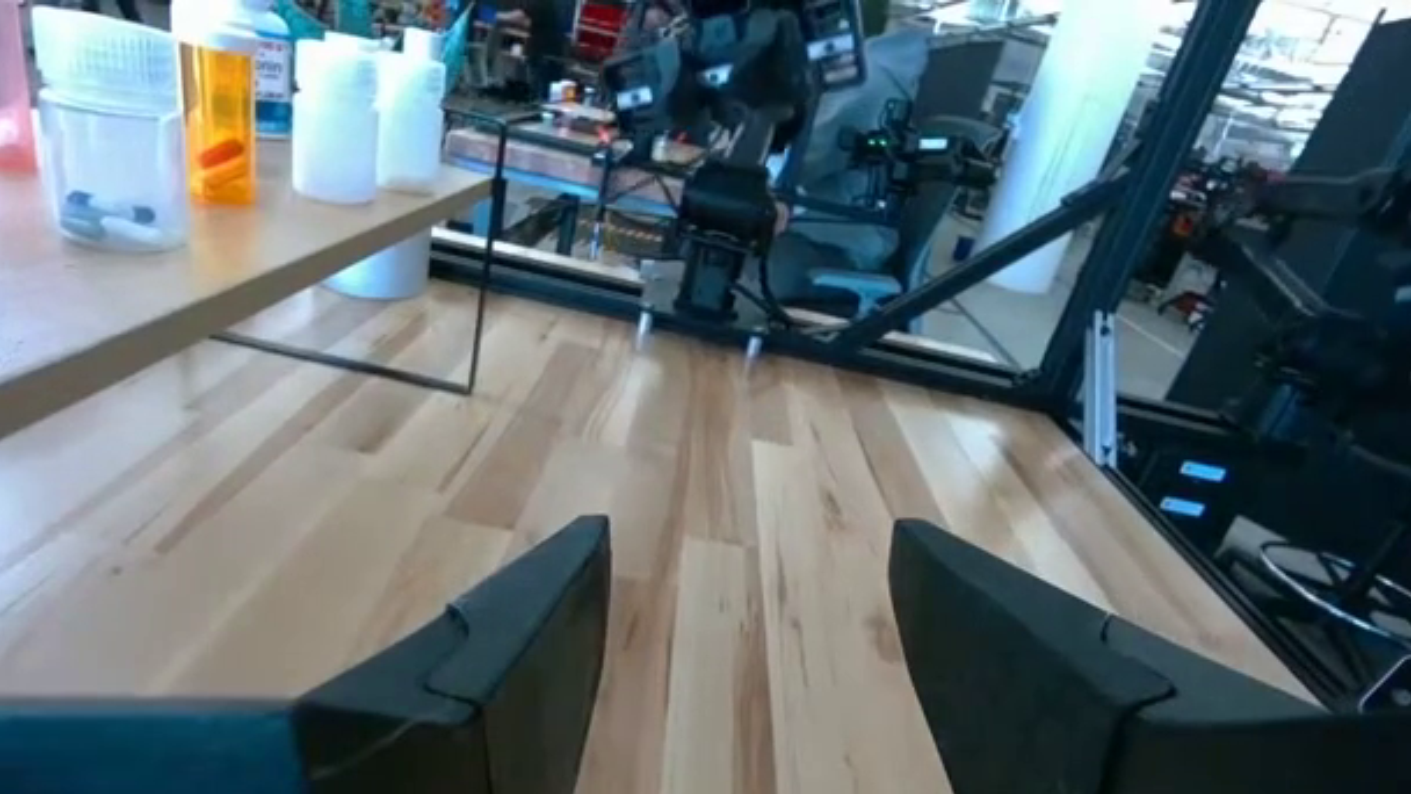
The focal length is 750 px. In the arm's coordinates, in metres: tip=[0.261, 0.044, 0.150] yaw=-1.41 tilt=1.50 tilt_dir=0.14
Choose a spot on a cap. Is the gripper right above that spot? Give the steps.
Cap: pixel (105, 59)
Where the gripper would land: below the image
Error right in the image ≈ -0.185 m
Error up in the image ≈ 0.136 m
Image right, in the arm's axes = (cos(yaw), sin(yaw)) = (cos(-1.41), sin(-1.41)) = (0.160, -0.987)
Image up, in the arm's axes = (-sin(yaw), cos(yaw)) = (0.987, 0.160)
Move = error right × image right + error up × image up = -0.185 × (0.160, -0.987) + 0.136 × (0.987, 0.160) = (0.105, 0.204) m
Target = tip + move = (0.261, 0.044) + (0.105, 0.204) = (0.366, 0.248) m
Length of the move = √(0.105² + 0.204²) = 0.229 m
Lined up (within 0.02 m)? 0.229 ≥ 0.02, so no
